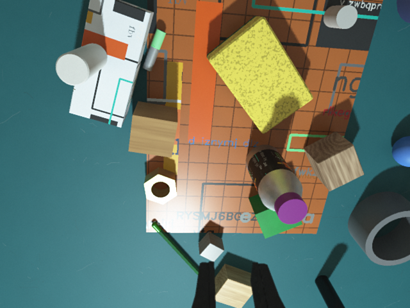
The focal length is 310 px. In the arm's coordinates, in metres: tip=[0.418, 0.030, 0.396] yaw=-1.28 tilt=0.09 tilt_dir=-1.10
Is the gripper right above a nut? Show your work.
Nut: at (160, 193)
Going straight down, the gripper lands at: (189, 74)
Gap right in the picture ≈ -0.036 m
Gap up in the picture ≈ -0.153 m
Picture right, in the arm's axes = (cos(yaw), sin(yaw)) = (cos(-1.28), sin(-1.28)) = (0.287, -0.958)
Picture up, in the arm's axes = (-sin(yaw), cos(yaw)) = (0.958, 0.287)
Move = gap right × picture right + gap up × picture up = -0.036 × (0.287, -0.958) + (-0.153) × (0.958, 0.287) = (-0.157, -0.009) m
Goal = tip + move = (0.418, 0.030) + (-0.157, -0.009) = (0.261, 0.021) m
Distance to move = √((-0.157)² + (-0.009)²) = 0.157 m
Lined up (within 0.02 m)? 0.157 ≥ 0.02, so no
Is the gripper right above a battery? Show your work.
Battery: at (154, 50)
Going straight down, the gripper lands at: (189, 74)
Gap right in the picture ≈ -0.038 m
Gap up in the picture ≈ 0.027 m
Picture right, in the arm's axes = (cos(yaw), sin(yaw)) = (cos(-1.28), sin(-1.28)) = (0.287, -0.958)
Picture up, in the arm's axes = (-sin(yaw), cos(yaw)) = (0.958, 0.287)
Move = gap right × picture right + gap up × picture up = -0.038 × (0.287, -0.958) + 0.027 × (0.958, 0.287) = (0.015, 0.044) m
Goal = tip + move = (0.418, 0.030) + (0.015, 0.044) = (0.433, 0.074) m
Distance to move = √(0.015² + 0.044²) = 0.046 m
Lined up (within 0.02 m)? 0.046 ≥ 0.02, so no
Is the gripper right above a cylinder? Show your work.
Cylinder: at (81, 63)
Going straight down, the gripper lands at: (189, 74)
Gap right in the picture ≈ -0.084 m
Gap up in the picture ≈ 0.028 m
Picture right, in the arm's axes = (cos(yaw), sin(yaw)) = (cos(-1.28), sin(-1.28)) = (0.287, -0.958)
Picture up, in the arm's axes = (-sin(yaw), cos(yaw)) = (0.958, 0.287)
Move = gap right × picture right + gap up × picture up = -0.084 × (0.287, -0.958) + 0.028 × (0.958, 0.287) = (0.003, 0.089) m
Goal = tip + move = (0.418, 0.030) + (0.003, 0.089) = (0.421, 0.119) m
Distance to move = √(0.003² + 0.089²) = 0.089 m
Lined up (within 0.02 m)? 0.089 ≥ 0.02, so no
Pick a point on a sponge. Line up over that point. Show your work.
Sponge: at (260, 74)
Going straight down, the gripper lands at: (189, 74)
Gap right in the picture ≈ 0.074 m
Gap up in the picture ≈ 0.008 m
Picture right, in the arm's axes = (cos(yaw), sin(yaw)) = (cos(-1.28), sin(-1.28)) = (0.287, -0.958)
Picture up, in the arm's axes = (-sin(yaw), cos(yaw)) = (0.958, 0.287)
Move = gap right × picture right + gap up × picture up = 0.074 × (0.287, -0.958) + 0.008 × (0.958, 0.287) = (0.029, -0.069) m
Goal = tip + move = (0.418, 0.030) + (0.029, -0.069) = (0.447, -0.039) m
Distance to move = √(0.029² + (-0.069)²) = 0.075 m
Already lined up (within 0.02 m)? 0.075 ≥ 0.02, so no
